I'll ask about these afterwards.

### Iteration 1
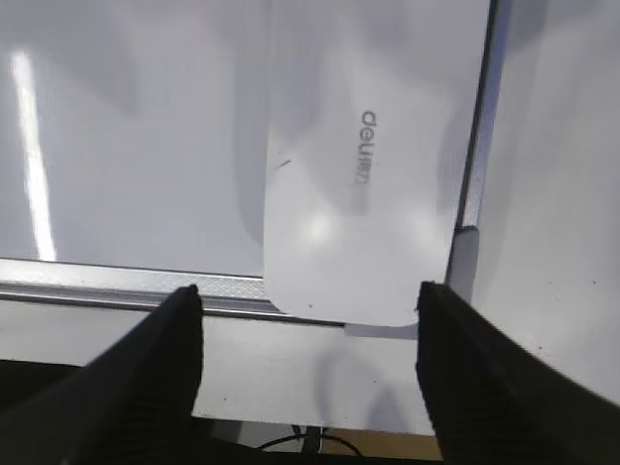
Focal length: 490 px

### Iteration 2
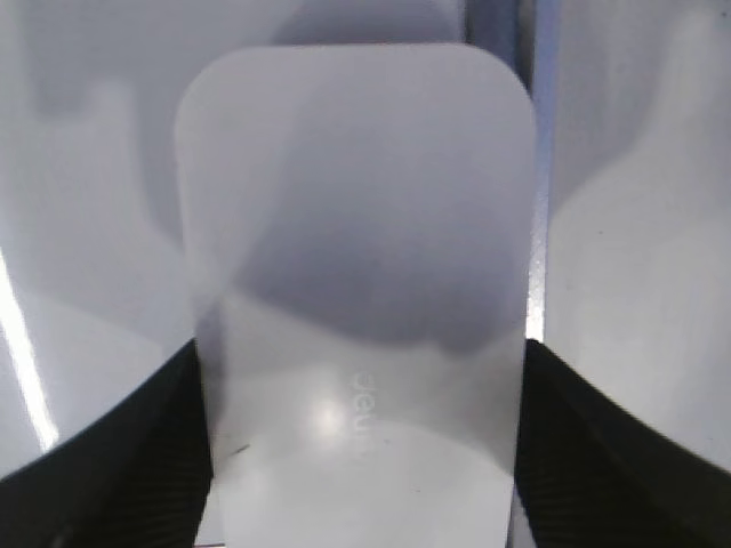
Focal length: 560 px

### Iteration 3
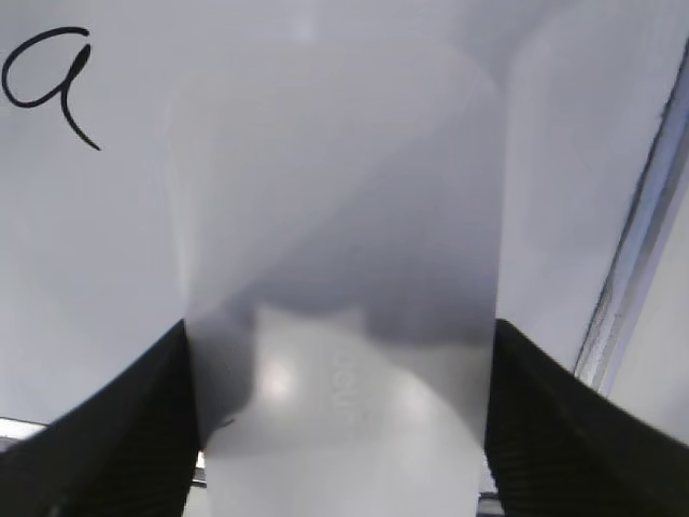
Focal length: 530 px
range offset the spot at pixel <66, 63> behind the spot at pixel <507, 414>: 4.3 inches
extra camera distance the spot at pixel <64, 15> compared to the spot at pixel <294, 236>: 4.2 inches
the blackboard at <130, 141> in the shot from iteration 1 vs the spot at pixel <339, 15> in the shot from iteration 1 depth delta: 2.0 inches
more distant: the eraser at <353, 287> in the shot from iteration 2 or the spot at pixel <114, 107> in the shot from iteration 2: the spot at pixel <114, 107> in the shot from iteration 2
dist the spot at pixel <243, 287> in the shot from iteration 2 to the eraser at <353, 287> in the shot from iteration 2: 0.8 inches
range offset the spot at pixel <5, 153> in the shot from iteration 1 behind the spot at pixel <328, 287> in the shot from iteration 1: 1.0 inches
